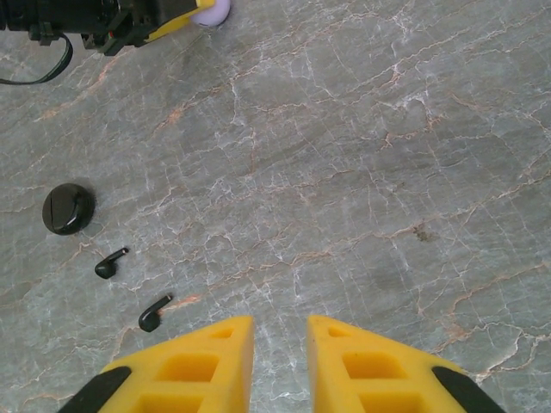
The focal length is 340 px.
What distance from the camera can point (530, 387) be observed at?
7.65 inches

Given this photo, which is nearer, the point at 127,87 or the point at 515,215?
the point at 515,215

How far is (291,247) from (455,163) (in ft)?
0.429

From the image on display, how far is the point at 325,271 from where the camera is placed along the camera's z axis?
0.799 ft

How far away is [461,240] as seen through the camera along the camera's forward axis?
0.221m

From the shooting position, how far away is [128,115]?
33.3cm

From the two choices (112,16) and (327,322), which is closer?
(327,322)

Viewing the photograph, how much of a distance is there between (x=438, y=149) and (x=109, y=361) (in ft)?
1.022

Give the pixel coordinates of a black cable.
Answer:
[58, 70]

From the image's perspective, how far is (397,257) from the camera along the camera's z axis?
0.757 feet

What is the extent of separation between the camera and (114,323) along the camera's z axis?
0.944ft

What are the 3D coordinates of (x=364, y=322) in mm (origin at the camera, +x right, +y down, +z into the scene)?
(58, 81, 229)

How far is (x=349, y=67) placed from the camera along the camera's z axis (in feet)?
0.891

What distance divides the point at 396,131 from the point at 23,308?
37.5cm

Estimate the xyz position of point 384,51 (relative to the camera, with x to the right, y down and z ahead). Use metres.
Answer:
(0.084, -0.121, 0.265)

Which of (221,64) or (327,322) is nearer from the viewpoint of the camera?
(327,322)

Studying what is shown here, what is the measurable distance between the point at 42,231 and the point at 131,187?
111 mm

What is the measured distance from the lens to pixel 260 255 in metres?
0.261
